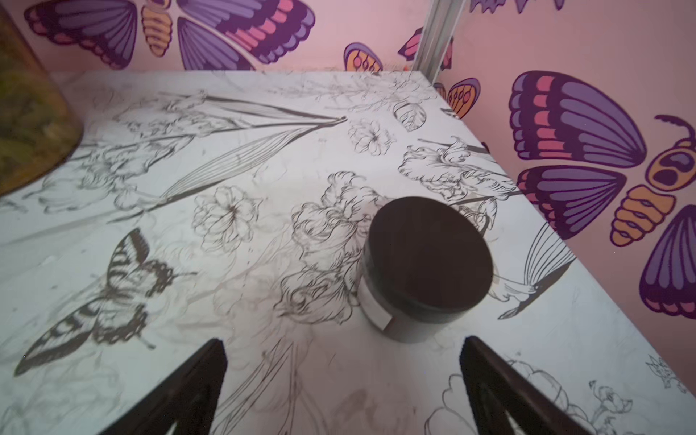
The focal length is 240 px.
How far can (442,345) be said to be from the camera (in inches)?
6.46

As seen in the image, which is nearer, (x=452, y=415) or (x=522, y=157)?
(x=452, y=415)

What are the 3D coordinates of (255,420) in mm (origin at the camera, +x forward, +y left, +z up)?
(132, 47, -104)

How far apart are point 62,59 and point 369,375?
0.504 metres

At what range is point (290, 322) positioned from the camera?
163mm

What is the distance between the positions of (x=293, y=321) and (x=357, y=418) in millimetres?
63

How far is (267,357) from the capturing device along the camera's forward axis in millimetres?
150

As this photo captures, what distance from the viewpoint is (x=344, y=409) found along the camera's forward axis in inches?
5.47

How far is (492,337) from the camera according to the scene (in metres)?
0.170

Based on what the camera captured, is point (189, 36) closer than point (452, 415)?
No

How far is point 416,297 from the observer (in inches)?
4.78

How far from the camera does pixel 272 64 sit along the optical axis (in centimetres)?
38.9

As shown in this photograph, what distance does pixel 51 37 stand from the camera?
0.305m

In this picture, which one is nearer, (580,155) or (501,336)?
(501,336)

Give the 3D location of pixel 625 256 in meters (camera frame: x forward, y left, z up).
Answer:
(0.219, -0.255, -0.036)

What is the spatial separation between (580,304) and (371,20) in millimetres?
421

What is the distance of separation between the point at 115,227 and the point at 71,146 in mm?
109

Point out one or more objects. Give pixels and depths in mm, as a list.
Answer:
- white label (376, 307): 145 mm
